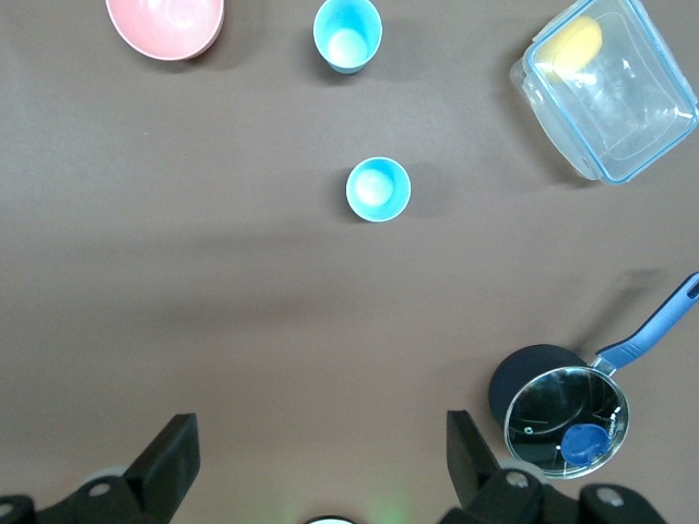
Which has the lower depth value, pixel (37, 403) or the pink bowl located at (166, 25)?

pink bowl located at (166, 25)

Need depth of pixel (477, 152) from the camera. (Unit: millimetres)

572

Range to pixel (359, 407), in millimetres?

653

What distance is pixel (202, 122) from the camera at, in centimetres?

56.3

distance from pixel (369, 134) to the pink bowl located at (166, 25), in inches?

11.5

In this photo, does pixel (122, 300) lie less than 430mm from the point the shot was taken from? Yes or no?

No.

